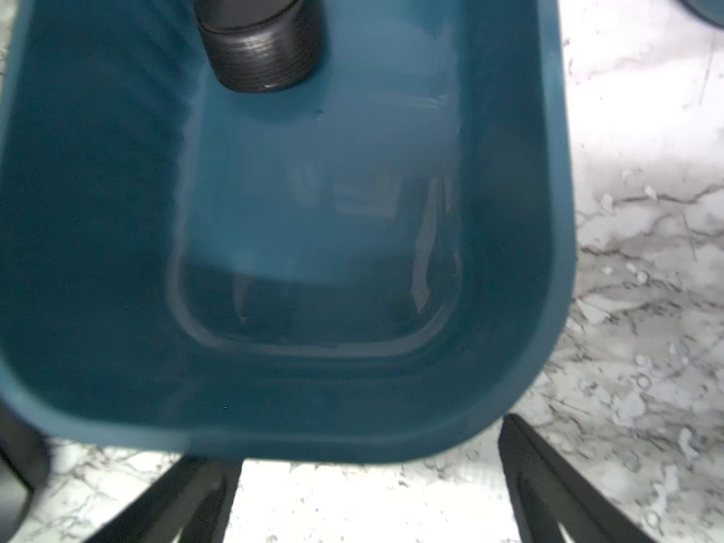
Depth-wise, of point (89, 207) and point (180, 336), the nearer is point (89, 207).
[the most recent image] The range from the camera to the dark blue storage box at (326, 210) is 144 mm.
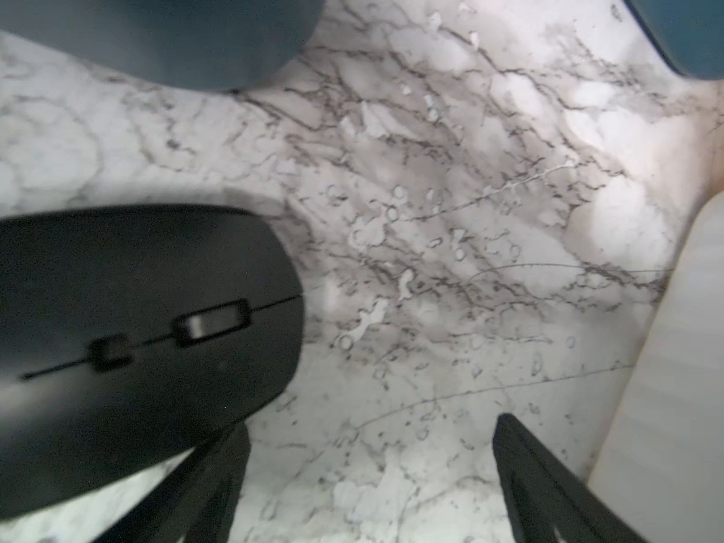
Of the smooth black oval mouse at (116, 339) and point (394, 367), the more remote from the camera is point (394, 367).
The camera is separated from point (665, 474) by 124 mm.
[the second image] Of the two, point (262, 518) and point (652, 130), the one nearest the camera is point (262, 518).
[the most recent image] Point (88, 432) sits 70 mm from the camera.
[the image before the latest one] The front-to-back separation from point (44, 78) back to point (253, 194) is 51 mm.
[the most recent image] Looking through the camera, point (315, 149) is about 104 mm away.
